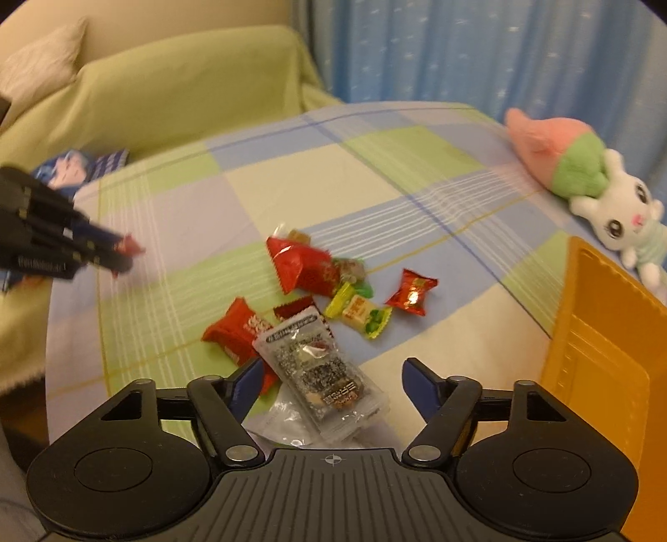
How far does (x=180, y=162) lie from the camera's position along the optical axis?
1.223 ft

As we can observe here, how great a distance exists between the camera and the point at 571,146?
303 mm

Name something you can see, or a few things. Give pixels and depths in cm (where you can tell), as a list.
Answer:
- yellow-green candy [361,313]: 22.4 cm
- clear silver-and-black snack packet [323,367]
- red candy [411,292]: 23.1 cm

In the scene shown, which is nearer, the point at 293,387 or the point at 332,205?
the point at 293,387

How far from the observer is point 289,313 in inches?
8.66

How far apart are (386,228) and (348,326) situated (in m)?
0.121

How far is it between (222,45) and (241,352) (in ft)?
4.095

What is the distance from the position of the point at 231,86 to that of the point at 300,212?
3.496 ft

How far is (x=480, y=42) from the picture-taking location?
524mm

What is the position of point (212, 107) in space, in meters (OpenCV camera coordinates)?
(-0.478, -0.726, 1.033)

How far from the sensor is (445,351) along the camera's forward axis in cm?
22.0

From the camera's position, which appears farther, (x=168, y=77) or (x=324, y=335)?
(x=168, y=77)

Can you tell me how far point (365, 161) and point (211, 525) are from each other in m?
0.404

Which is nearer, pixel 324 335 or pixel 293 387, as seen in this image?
pixel 293 387

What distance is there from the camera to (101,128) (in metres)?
0.828

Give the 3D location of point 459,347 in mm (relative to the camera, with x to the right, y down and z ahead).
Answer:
(97, 45, 222)

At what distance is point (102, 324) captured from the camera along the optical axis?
0.214 m

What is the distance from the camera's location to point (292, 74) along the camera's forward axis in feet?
3.505
